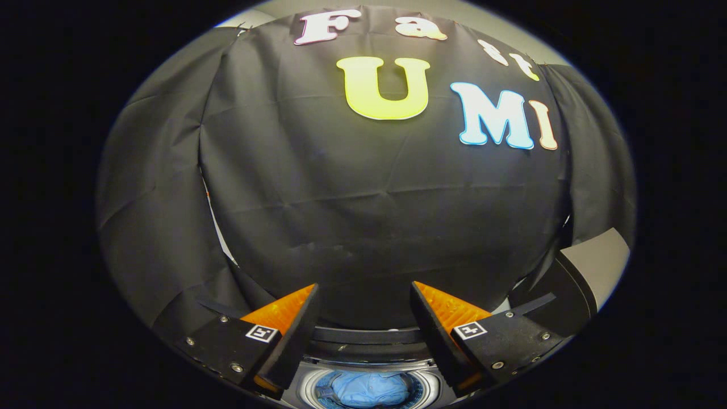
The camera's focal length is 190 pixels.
Is the surface at (313, 167) at a shallower depth than the surface at (429, 251)?
a) No
b) Yes
b

i need the depth for the surface at (296, 96)
a) 74.2 centimetres
b) 44.1 centimetres
c) 125.0 centimetres
b

Estimate depth: the surface at (493, 177).
a) 27.6 centimetres
b) 5.9 centimetres
c) 59.9 centimetres
d) 12.7 centimetres
c

what is distance between the black cloth wall @ (363, 216) and the surface at (348, 91)
a) 49.4 centimetres
b) 83.4 centimetres
a

How far is the surface at (429, 251) located from the surface at (489, 136)?
a) 58.5 centimetres
b) 126.1 centimetres
a

Assess if the surface at (305, 92) is at a larger distance from the camera than the surface at (489, 136).
a) Yes
b) No
b

In this image, is the black cloth wall @ (363, 216) over 110 centimetres away from the camera?
a) No
b) Yes
a

